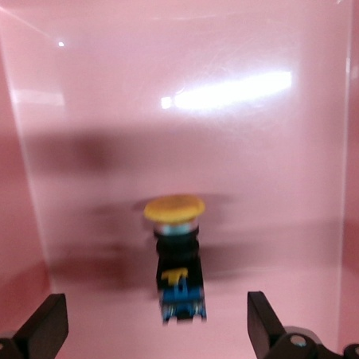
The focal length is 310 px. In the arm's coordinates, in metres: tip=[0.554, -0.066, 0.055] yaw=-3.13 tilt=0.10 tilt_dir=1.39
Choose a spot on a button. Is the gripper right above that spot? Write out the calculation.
Button: at (175, 258)
Going straight down, the gripper lands at: (159, 292)
Offset right in the image ≈ 0.009 m
Offset up in the image ≈ 0.016 m
Image right, in the arm's axes = (cos(yaw), sin(yaw)) = (cos(-3.13), sin(-3.13)) = (-1.000, -0.012)
Image up, in the arm's axes = (-sin(yaw), cos(yaw)) = (0.012, -1.000)
Move = offset right × image right + offset up × image up = 0.009 × (-1.000, -0.012) + 0.016 × (0.012, -1.000) = (-0.009, -0.016) m
New position = tip + move = (0.554, -0.066) + (-0.009, -0.016) = (0.545, -0.082) m
Length of the move = √((-0.009)² + (-0.016)²) = 0.018 m
Lined up (within 0.02 m)? 0.018 < 0.02, so yes
